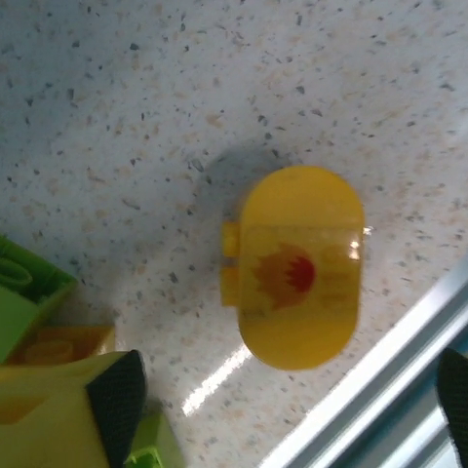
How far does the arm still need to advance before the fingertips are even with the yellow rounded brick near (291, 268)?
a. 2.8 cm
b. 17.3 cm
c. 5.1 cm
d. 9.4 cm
a. 2.8 cm
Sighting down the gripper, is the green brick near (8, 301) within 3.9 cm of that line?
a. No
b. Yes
a. No
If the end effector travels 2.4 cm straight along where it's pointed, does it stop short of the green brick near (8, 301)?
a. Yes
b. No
b. No
